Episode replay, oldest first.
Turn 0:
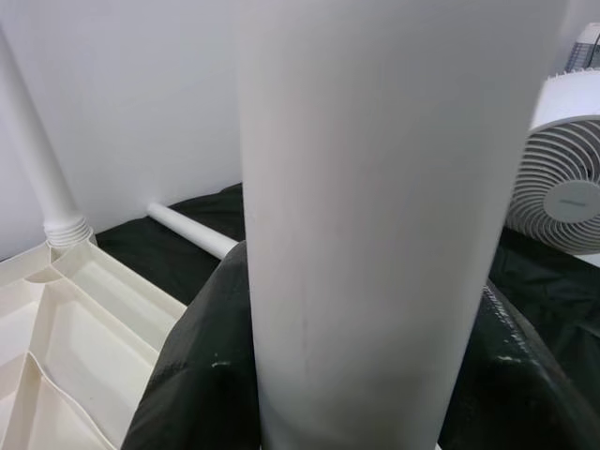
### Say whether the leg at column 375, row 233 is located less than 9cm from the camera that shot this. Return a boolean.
true

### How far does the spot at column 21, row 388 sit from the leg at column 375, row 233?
approx. 40.3cm

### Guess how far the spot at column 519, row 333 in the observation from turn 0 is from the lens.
approx. 6.2cm

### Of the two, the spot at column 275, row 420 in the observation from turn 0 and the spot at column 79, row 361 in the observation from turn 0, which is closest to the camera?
the spot at column 275, row 420 in the observation from turn 0

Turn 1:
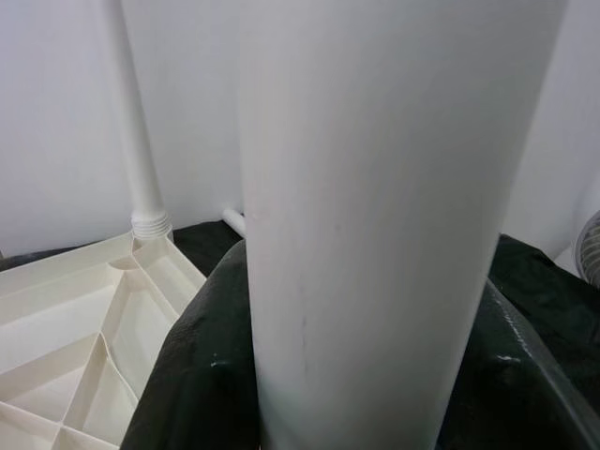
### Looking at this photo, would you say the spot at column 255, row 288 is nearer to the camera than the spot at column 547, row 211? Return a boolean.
true

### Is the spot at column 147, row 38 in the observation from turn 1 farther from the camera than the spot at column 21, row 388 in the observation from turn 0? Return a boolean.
true

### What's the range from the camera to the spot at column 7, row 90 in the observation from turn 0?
approx. 41.0cm

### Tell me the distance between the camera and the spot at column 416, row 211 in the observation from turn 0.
approx. 5.2cm

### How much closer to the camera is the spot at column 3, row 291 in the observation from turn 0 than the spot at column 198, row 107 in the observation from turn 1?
10.9cm

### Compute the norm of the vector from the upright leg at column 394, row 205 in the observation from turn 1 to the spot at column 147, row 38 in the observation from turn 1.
approx. 50.0cm

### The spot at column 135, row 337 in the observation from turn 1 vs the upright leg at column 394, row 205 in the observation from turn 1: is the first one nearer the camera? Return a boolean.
false

